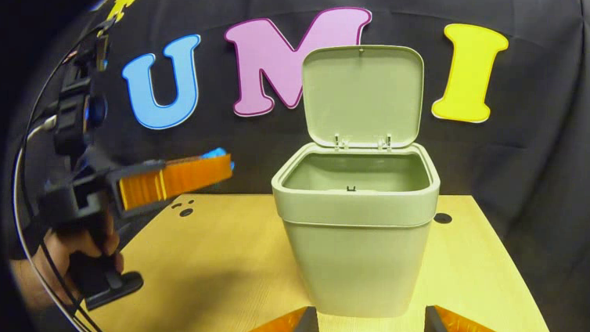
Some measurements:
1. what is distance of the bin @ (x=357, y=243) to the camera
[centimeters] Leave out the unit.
27.0
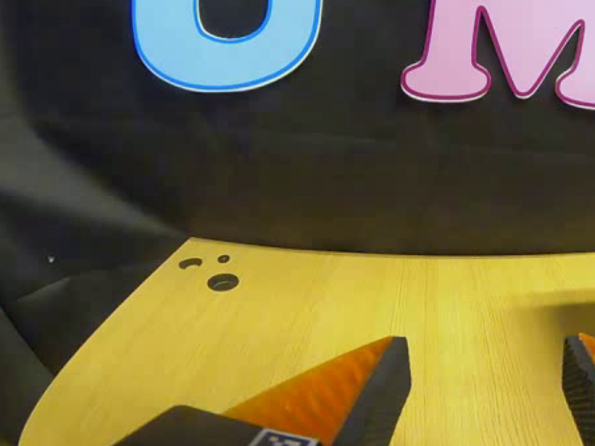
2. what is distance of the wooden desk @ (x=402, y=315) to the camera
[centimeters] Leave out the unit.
54.6
